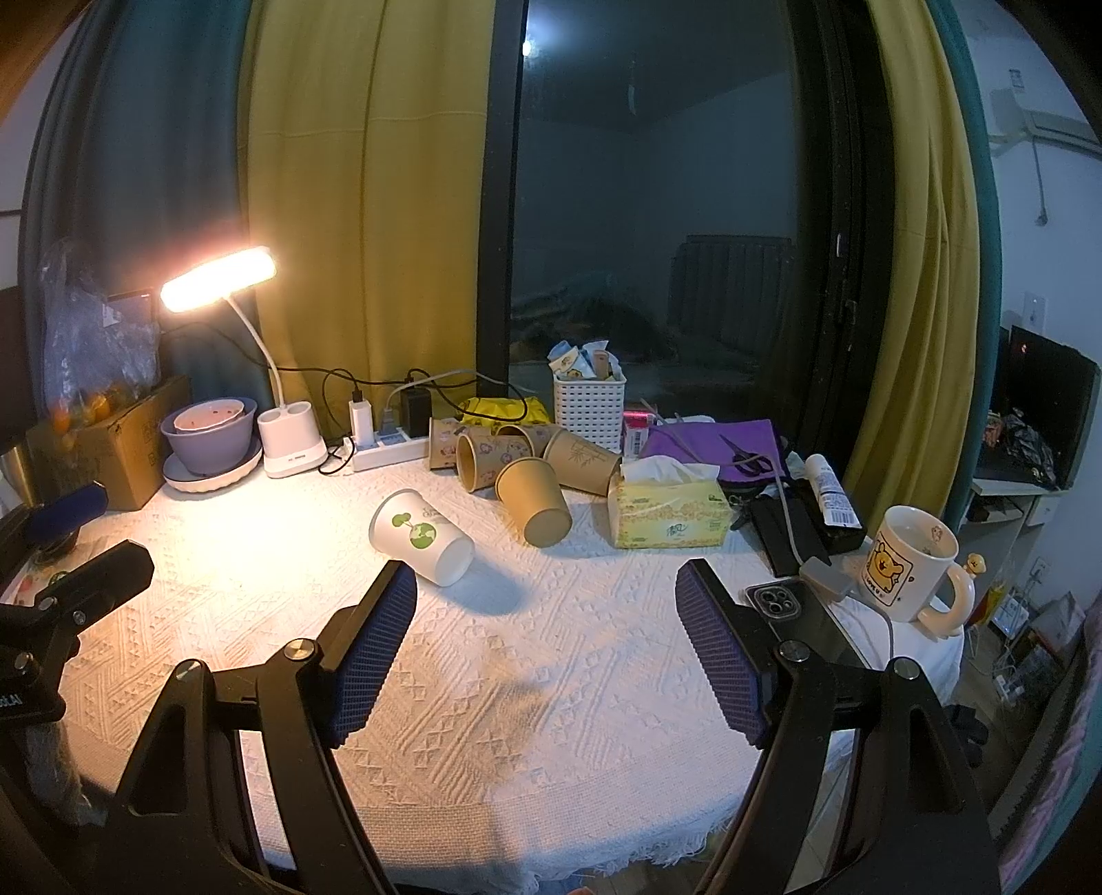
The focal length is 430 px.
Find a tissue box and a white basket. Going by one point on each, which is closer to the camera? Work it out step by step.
Tissue box: pixel (690, 514), depth ≈ 40.7 cm
White basket: pixel (587, 405), depth ≈ 59.6 cm
Compare the depths: 40.7 < 59.6
Closer to the camera: tissue box
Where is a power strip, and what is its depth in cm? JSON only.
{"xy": [392, 449], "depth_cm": 58.0}
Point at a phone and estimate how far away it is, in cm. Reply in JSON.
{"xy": [786, 604], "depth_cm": 32.3}
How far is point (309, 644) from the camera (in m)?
0.071
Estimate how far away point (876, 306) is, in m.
0.730
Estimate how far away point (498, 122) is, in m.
0.507
